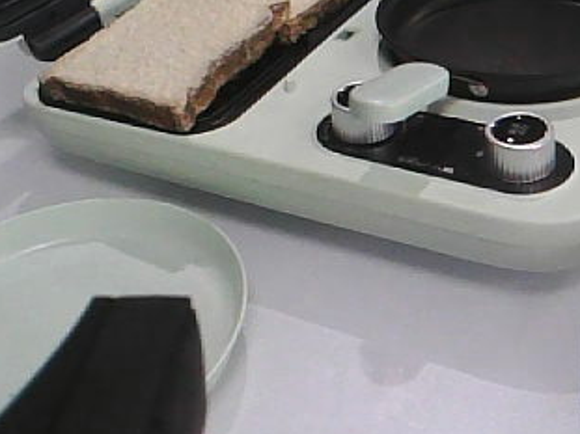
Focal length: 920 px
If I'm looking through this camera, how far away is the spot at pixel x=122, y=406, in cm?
9.4 centimetres
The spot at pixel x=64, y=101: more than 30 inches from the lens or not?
no
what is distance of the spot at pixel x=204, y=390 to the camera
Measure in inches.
4.7 inches
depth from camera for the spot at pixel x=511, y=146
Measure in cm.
40.7 centimetres
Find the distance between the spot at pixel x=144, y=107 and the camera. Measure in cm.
48.7 centimetres
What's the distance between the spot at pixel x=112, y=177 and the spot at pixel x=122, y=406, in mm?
489 millimetres
